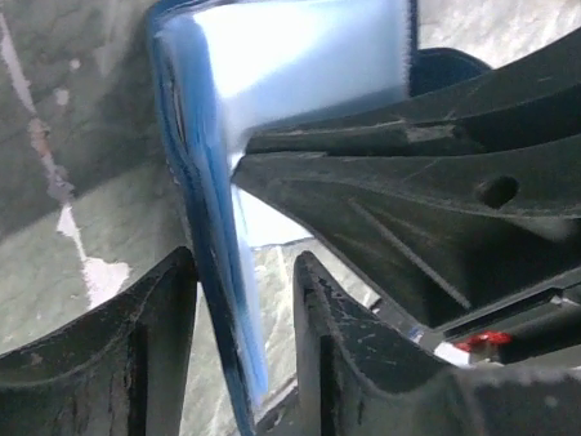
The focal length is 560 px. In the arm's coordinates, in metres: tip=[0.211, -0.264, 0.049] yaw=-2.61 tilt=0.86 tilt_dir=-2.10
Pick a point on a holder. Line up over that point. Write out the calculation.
Holder: pixel (302, 47)
Going straight down, the gripper lands at: (145, 195)
Error right in the picture: about 0.042 m
Error up in the picture: about 0.045 m
Picture right, in the arm's axes = (cos(yaw), sin(yaw)) = (cos(-2.61), sin(-2.61)) = (-0.862, -0.507)
Picture up, in the arm's axes = (-sin(yaw), cos(yaw)) = (0.507, -0.862)
Move = error right * picture right + error up * picture up = 0.042 * (-0.862, -0.507) + 0.045 * (0.507, -0.862) = (-0.013, -0.060) m
Goal = tip + move = (0.211, -0.264) + (-0.013, -0.060) = (0.198, -0.324) m
Distance to move = sqrt((-0.013)^2 + (-0.060)^2) = 0.061 m
Lined up before the move (within 0.02 m)? 0.061 >= 0.02, so no
